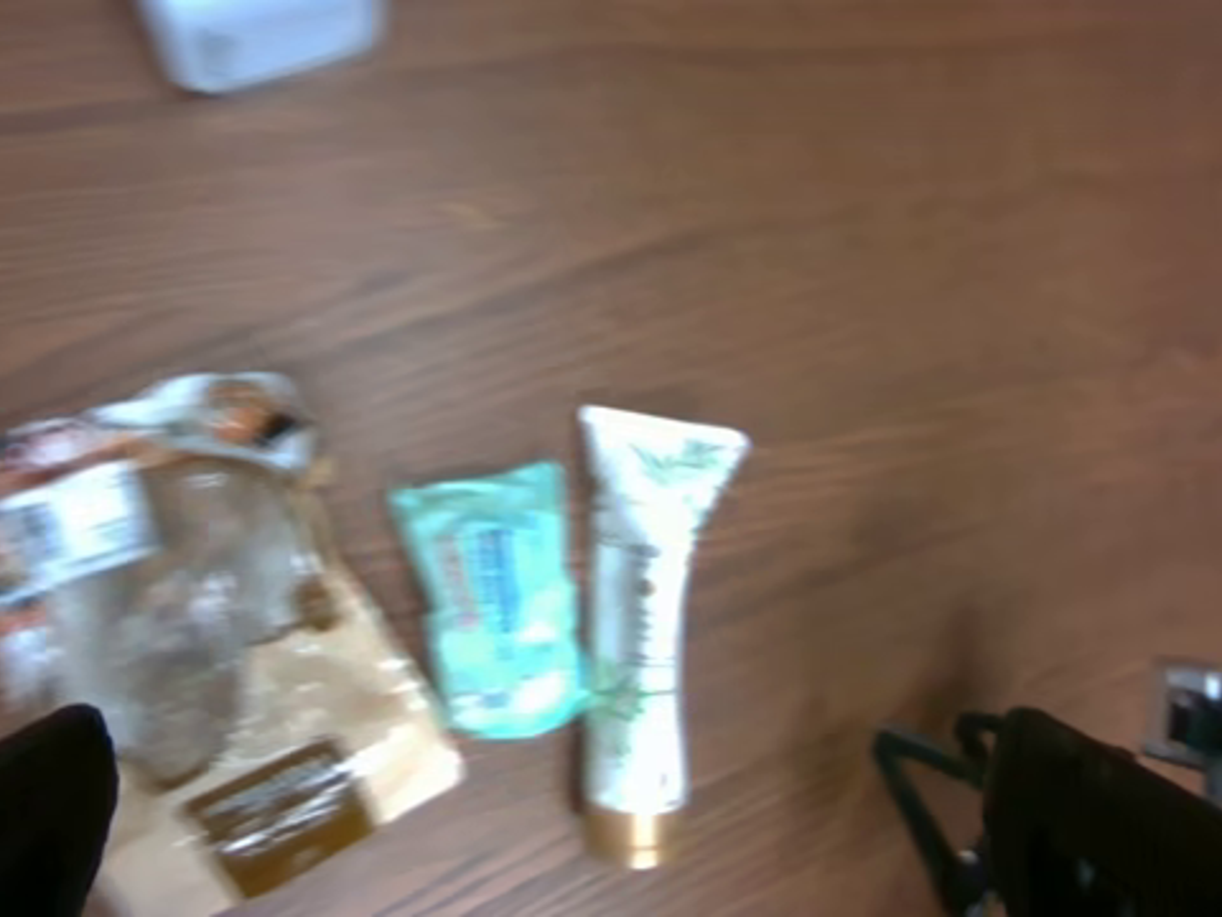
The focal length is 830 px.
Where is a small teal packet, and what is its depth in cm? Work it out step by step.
Position in the image: (479, 523)
Endpoints: (474, 480), (525, 737)
Apparent span = √((525 - 474)² + (737 - 480)²) = 262 px
Physical span ≈ 12.0 cm
Depth = focal length × physical span / apparent span = 830 × 12.0 / 262 = 38.0 cm
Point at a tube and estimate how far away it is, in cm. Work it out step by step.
Position in the image: (663, 459)
Endpoints: (664, 419), (664, 862)
Apparent span = 862 - 419 = 443 px
Physical span ≈ 21.0 cm
Depth = focal length × physical span / apparent span = 830 × 21.0 / 443 = 39.3 cm
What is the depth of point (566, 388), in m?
0.415
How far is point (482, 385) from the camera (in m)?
0.403
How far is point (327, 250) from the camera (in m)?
0.383
